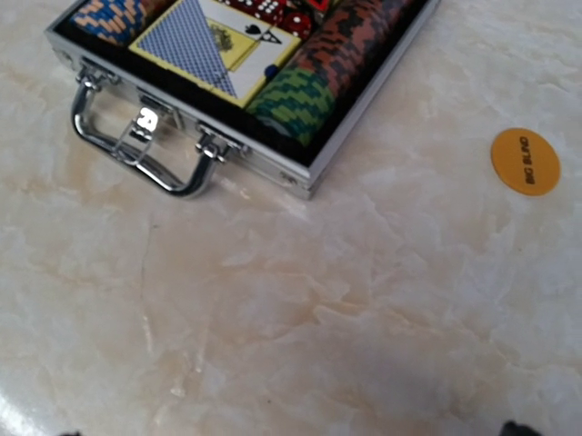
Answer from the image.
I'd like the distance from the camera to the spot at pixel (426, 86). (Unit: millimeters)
approximately 300 mm
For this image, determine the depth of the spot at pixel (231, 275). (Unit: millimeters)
approximately 248 mm
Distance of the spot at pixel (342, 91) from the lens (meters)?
approximately 0.255 m
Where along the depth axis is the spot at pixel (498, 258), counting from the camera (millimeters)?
approximately 255 mm
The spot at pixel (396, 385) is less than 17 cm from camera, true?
nope
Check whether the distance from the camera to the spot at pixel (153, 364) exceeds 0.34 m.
nope
